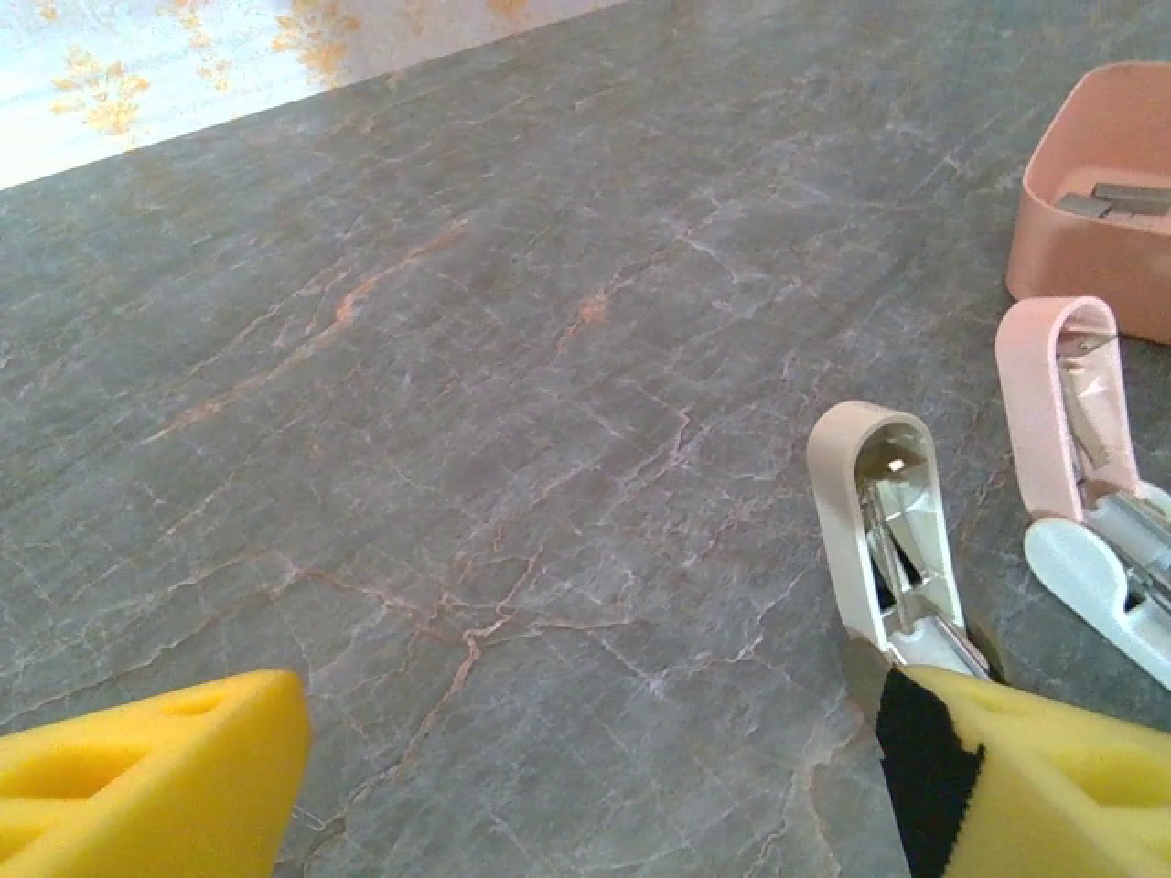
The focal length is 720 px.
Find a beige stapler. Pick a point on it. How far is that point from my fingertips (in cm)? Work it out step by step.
Where the fingertips would meet: pixel (585, 707), depth ≈ 9.4 cm
Beige stapler: pixel (886, 522), depth ≈ 15.5 cm
Ahead = object depth - fingertip depth = 15.5 - 9.4 = 6.1 cm
Right of the fingertips ≈ 6.6 cm
Down from the fingertips ≈ -1.7 cm
Total distance = √(ahead² + right² + down²) = √(6.1² + 6.6² + (-1.7)²) = 9.1 cm
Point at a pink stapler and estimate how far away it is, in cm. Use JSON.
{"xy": [1052, 394], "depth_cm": 16.4}
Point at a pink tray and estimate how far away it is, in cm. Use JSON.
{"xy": [1080, 229], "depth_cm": 23.2}
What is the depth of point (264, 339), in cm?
31.6
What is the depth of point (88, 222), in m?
0.42
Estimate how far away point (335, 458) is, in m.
0.26
